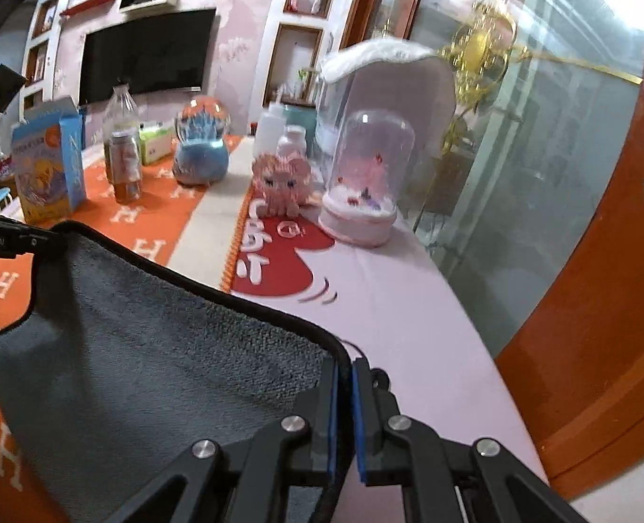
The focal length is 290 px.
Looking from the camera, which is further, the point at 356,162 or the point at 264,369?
the point at 356,162

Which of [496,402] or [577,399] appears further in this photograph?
[496,402]

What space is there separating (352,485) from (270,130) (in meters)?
0.637

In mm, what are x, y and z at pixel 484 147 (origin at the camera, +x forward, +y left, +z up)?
(483, -319, 239)

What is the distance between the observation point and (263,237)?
355 mm

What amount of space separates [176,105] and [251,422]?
2240 millimetres

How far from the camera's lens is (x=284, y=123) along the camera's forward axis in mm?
584

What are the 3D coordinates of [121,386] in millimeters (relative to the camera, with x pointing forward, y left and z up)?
(134, 126, -72)

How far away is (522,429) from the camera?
0.588ft

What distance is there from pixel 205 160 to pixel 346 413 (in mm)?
450

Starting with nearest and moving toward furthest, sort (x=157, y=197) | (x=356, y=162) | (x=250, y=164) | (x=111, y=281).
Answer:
(x=111, y=281), (x=356, y=162), (x=157, y=197), (x=250, y=164)

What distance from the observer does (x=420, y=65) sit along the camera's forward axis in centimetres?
34.1

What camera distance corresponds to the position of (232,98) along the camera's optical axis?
5.704 feet

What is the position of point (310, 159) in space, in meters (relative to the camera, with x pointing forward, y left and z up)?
(0.559, 0.025, 0.207)

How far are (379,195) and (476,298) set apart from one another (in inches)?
10.13

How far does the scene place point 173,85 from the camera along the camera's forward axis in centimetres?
155.8

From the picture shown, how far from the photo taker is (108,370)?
0.140 metres

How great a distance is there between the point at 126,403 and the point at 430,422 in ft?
0.699

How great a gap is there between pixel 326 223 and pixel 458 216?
344 millimetres

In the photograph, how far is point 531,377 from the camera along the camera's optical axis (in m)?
0.213

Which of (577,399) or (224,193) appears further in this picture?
(224,193)

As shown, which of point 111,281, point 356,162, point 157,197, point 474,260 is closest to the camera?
point 111,281

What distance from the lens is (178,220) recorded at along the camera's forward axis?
35.5 centimetres
